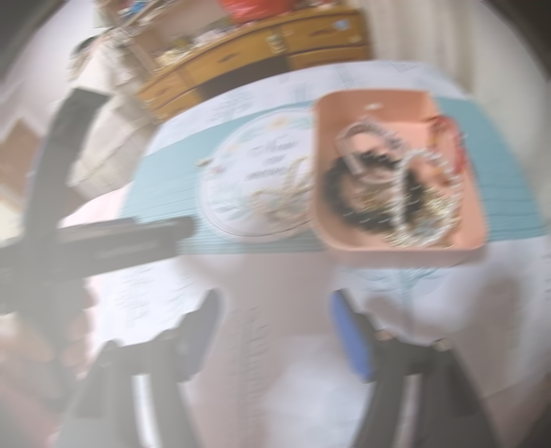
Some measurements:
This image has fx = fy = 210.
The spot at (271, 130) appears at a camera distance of 0.258 m.
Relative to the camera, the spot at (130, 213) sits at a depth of 0.316 m.
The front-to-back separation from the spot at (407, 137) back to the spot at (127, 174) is 1.109 m.
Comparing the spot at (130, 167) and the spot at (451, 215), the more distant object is the spot at (130, 167).
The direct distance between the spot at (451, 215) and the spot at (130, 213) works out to 0.448 m.
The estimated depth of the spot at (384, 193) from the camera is 0.162 m.
